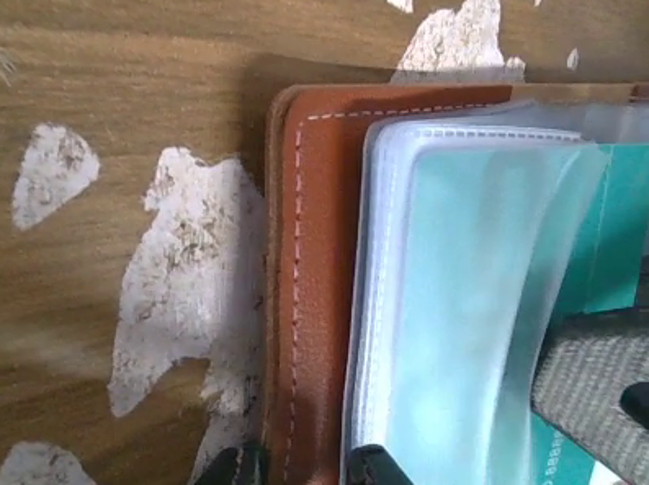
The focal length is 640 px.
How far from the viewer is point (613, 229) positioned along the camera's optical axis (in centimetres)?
11.8

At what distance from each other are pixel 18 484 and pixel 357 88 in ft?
0.21

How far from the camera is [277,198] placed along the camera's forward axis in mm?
82

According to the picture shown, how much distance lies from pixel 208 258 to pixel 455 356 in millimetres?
45

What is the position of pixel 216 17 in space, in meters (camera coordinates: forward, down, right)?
(0.076, -0.027, -0.013)

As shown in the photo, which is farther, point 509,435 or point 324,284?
point 509,435

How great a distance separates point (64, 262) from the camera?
0.07 m

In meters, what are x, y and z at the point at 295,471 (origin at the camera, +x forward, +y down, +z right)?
(0.094, 0.034, -0.004)

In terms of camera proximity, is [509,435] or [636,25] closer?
[509,435]

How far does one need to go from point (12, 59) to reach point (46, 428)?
4.1 cm

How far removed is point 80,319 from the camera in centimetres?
7.2

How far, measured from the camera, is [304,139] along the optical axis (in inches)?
3.22

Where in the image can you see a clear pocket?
(479, 315)

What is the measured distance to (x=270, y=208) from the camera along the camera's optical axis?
83mm

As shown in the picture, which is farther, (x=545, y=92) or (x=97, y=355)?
(x=545, y=92)

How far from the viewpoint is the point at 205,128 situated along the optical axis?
0.257ft

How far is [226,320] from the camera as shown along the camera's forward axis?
87 millimetres
